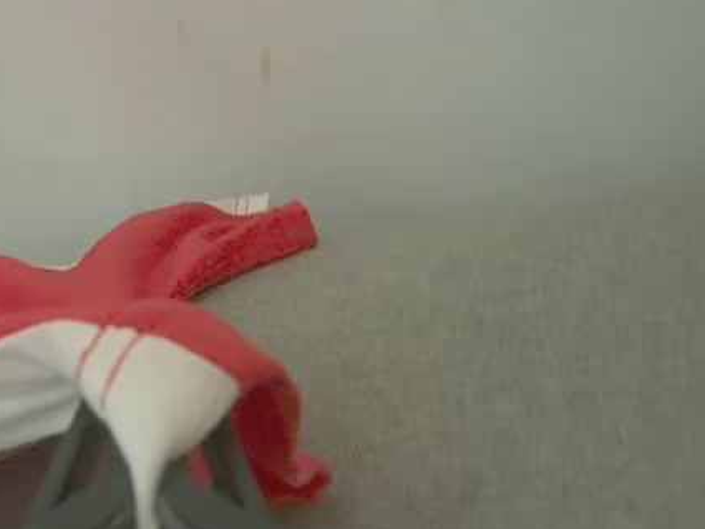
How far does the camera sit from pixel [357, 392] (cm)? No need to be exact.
24 cm.
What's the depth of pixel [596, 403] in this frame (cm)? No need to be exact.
21 cm.
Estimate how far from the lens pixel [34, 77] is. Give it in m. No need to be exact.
0.40 m.
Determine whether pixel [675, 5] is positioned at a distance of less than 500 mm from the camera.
Yes.
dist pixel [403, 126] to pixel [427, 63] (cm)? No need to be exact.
3 cm.
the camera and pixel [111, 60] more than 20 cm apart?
Yes.
